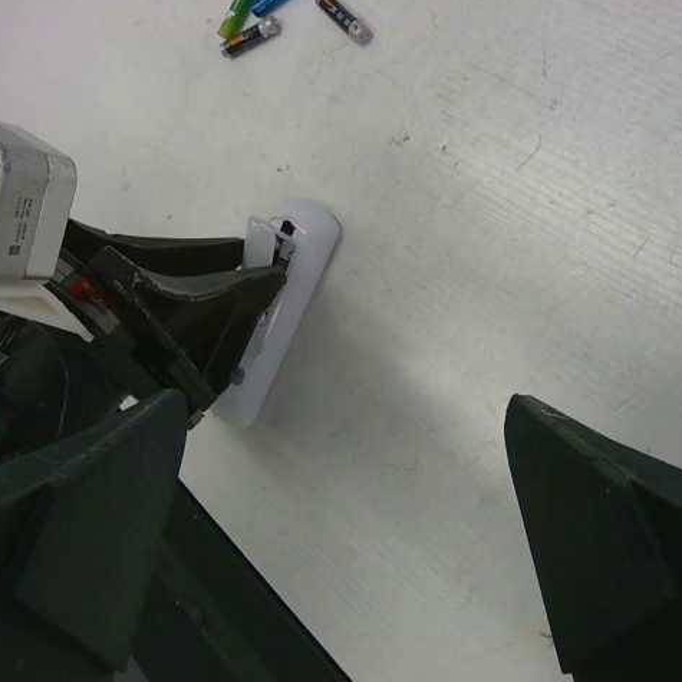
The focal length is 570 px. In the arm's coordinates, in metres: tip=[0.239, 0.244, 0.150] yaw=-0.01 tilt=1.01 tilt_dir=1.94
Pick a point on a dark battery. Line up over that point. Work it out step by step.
Dark battery: pixel (257, 35)
Spot straight below the gripper: (499, 383)
Offset right in the image: about -0.145 m
Offset up in the image: about 0.212 m
Image right, in the arm's axes = (cos(yaw), sin(yaw)) = (cos(-0.01), sin(-0.01)) = (1.000, -0.010)
Image up, in the arm's axes = (-sin(yaw), cos(yaw)) = (0.010, 1.000)
Move = offset right * image right + offset up * image up = -0.145 * (1.000, -0.010) + 0.212 * (0.010, 1.000) = (-0.143, 0.213) m
New position = tip + move = (0.239, 0.244) + (-0.143, 0.213) = (0.096, 0.457) m
Length of the move = sqrt((-0.143)^2 + 0.213^2) = 0.257 m
Already lined up (within 0.02 m)? 0.257 >= 0.02, so no
